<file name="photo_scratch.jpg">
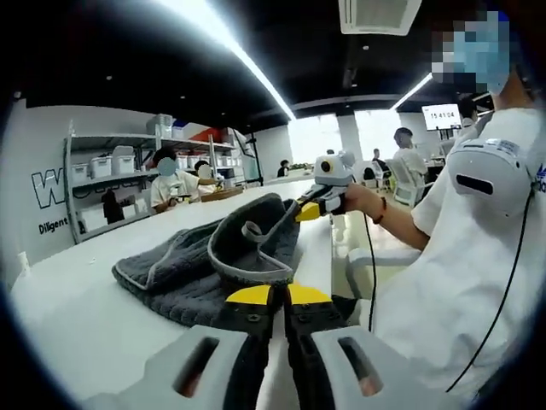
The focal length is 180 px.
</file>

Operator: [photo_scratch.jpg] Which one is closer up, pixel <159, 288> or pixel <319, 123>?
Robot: pixel <159, 288>
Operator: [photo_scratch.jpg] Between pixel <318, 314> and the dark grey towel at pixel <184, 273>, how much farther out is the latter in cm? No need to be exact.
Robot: 11 centimetres
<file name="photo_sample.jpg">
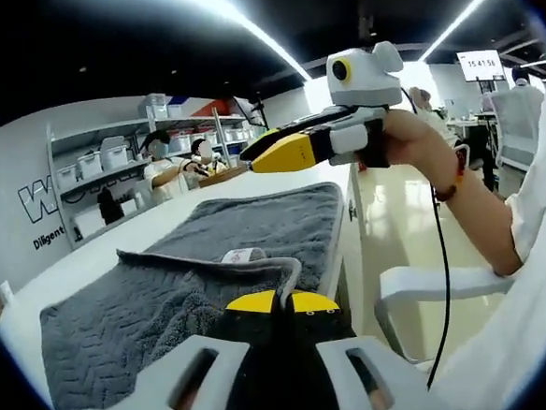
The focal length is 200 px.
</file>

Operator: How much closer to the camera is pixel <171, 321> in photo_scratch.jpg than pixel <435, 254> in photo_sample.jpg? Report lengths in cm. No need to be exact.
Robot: 95 centimetres
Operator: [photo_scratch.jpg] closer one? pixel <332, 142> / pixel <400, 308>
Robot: pixel <400, 308>
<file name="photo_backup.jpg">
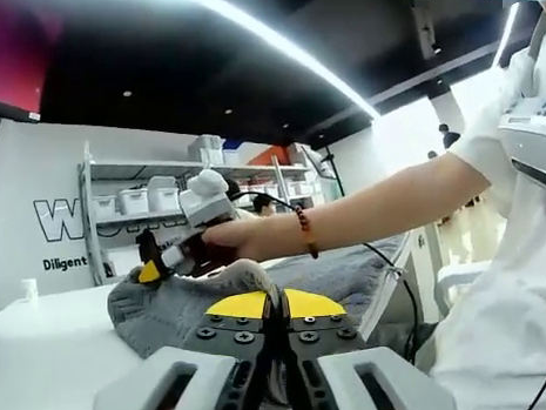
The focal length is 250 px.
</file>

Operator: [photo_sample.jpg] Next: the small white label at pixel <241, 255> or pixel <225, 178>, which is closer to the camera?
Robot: the small white label at pixel <241, 255>
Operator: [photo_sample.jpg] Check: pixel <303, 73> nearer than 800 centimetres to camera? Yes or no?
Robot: yes
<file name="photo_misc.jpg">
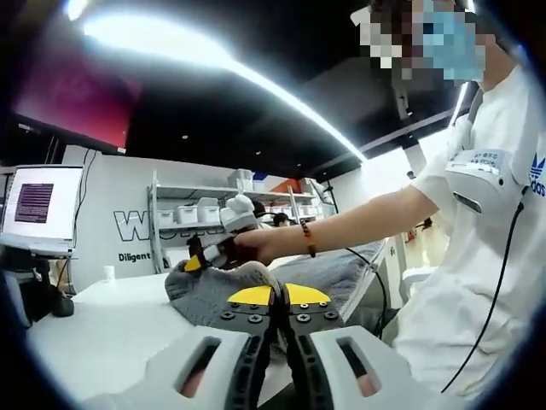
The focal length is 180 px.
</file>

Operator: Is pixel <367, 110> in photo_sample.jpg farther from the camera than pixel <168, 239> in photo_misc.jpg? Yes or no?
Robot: no
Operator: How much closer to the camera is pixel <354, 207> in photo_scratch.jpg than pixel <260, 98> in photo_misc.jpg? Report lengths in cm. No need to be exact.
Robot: 190 centimetres
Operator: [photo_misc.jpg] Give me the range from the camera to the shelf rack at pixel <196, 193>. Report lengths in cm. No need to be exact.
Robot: 271 centimetres
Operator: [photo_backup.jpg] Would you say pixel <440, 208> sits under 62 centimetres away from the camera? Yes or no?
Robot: yes
